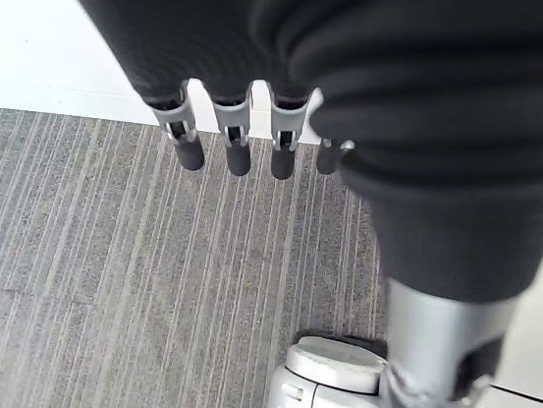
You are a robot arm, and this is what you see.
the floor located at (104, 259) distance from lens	65 cm
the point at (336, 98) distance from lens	7 cm
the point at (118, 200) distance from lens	69 cm
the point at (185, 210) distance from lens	68 cm
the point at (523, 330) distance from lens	33 cm
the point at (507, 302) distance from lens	8 cm
